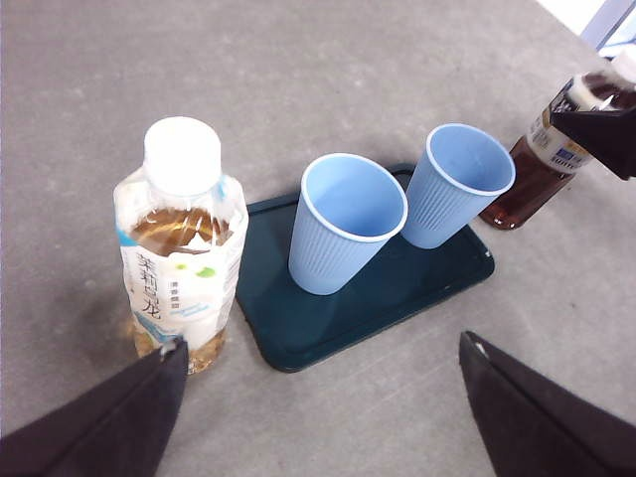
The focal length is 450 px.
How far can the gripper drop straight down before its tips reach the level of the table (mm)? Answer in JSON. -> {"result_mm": 239}
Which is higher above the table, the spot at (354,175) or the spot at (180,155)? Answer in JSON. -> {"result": "spot at (180,155)"}
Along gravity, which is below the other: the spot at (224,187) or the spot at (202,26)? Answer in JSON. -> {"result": "spot at (202,26)"}
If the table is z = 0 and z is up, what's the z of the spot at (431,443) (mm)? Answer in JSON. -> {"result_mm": 0}
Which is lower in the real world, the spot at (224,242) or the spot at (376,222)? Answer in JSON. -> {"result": "spot at (376,222)"}
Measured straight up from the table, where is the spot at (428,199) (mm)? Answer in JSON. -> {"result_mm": 74}
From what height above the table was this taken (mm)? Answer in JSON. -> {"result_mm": 353}
